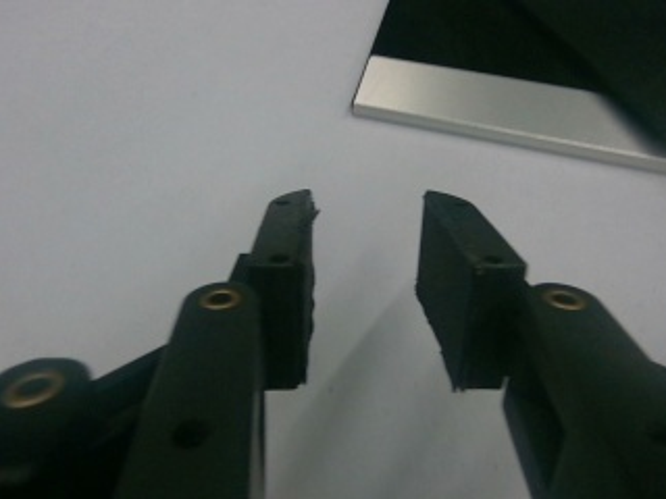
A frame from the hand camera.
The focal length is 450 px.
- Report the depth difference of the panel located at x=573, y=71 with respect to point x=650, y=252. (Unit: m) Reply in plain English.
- 0.043 meters.
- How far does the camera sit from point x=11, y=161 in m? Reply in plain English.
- Roughly 0.175 meters.
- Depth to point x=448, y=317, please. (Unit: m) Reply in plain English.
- Point x=448, y=317 sits about 0.088 meters away.
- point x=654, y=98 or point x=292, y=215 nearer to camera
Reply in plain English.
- Should be point x=292, y=215.
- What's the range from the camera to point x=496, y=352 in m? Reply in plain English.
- Roughly 0.081 meters from the viewpoint.
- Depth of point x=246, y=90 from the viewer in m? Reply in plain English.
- Depth: 0.191 meters.
